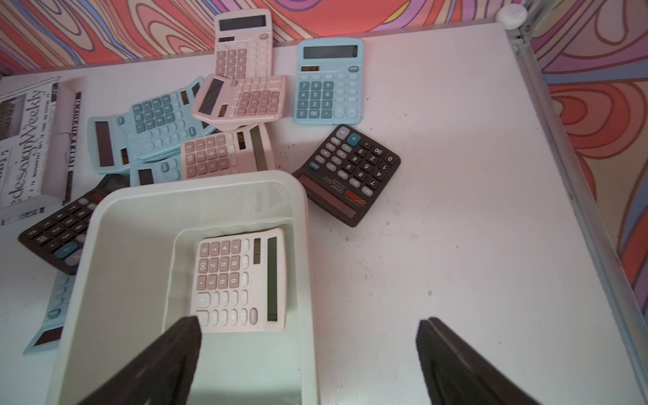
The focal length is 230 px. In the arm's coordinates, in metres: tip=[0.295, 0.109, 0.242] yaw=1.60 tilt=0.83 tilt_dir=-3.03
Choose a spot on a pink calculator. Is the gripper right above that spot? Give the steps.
Pink calculator: at (239, 280)
Going straight down, the gripper lands at: (329, 306)
Gap right in the image ~ -0.121 m
Gap up in the image ~ 0.029 m
Image right, in the arm's axes = (cos(yaw), sin(yaw)) = (cos(1.60), sin(1.60)) = (-0.029, 1.000)
Image up, in the arm's axes = (-sin(yaw), cos(yaw)) = (-1.000, -0.029)
Move = gap right * image right + gap up * image up = -0.121 * (-0.029, 1.000) + 0.029 * (-1.000, -0.029) = (-0.025, -0.122) m
Target = tip + move = (0.295, 0.109) + (-0.025, -0.122) = (0.270, -0.013) m
Distance to move = sqrt((-0.025)**2 + (-0.122)**2) = 0.125 m
Lined up (within 0.02 m)? 0.125 >= 0.02, so no
